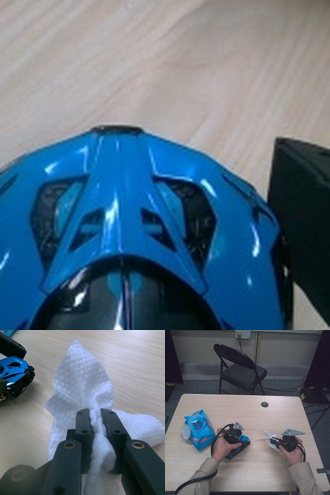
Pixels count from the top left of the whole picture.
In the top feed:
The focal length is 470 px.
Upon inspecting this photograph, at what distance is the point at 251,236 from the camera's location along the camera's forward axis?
8.7 centimetres

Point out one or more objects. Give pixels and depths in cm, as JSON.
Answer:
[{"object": "blue toy car", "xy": [119, 238], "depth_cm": 7.8}]

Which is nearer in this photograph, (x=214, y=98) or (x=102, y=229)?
(x=102, y=229)

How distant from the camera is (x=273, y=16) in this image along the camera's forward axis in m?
0.193

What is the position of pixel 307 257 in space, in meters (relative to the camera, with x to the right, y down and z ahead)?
(0.025, 0.016, 0.091)

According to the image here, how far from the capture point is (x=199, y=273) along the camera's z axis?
0.260 feet

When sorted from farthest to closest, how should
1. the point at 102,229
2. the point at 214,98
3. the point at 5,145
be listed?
the point at 214,98 > the point at 5,145 > the point at 102,229

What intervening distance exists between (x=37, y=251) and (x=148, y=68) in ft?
0.342

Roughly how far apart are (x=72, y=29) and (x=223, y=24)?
5.9 cm

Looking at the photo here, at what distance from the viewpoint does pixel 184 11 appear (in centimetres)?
18.3

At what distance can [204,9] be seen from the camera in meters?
0.186

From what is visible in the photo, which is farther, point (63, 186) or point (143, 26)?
point (143, 26)

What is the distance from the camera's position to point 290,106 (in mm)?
175

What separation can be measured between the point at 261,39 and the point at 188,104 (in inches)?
1.77

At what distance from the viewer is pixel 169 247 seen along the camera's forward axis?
80mm

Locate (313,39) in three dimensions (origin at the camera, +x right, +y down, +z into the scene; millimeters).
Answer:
(56, -49, 193)

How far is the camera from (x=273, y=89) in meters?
0.177
